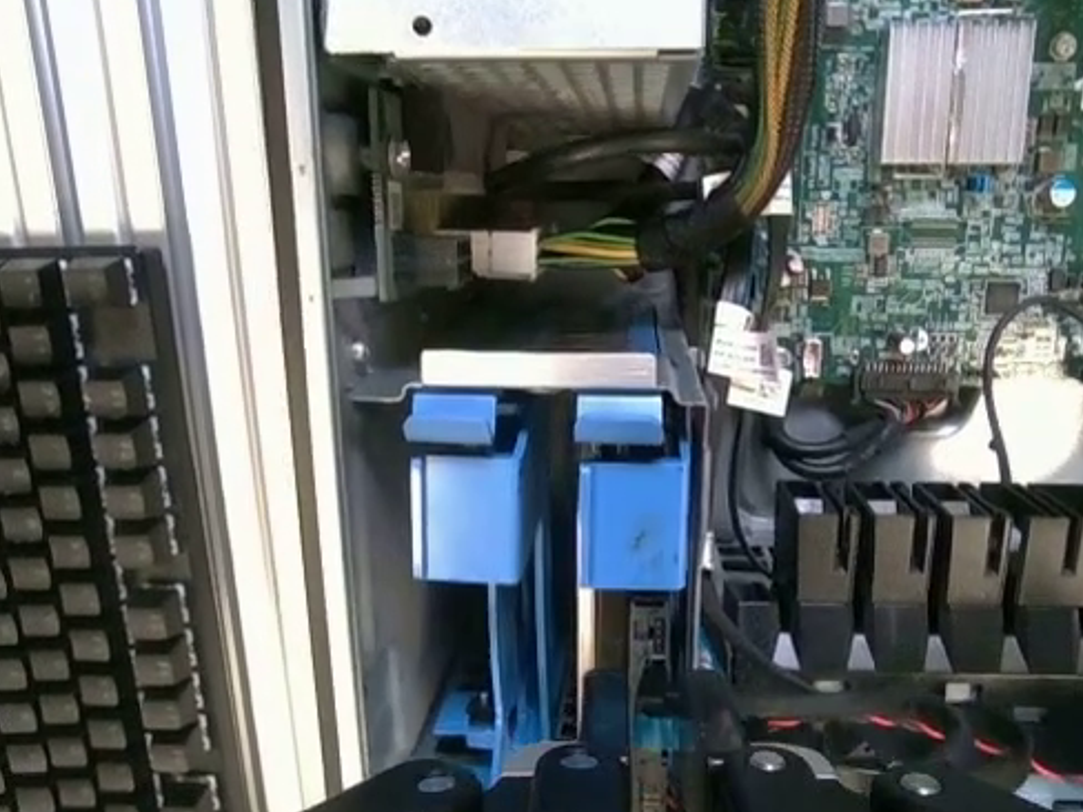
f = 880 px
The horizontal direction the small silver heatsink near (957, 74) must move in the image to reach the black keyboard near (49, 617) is left.
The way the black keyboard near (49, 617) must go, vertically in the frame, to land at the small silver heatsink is up.
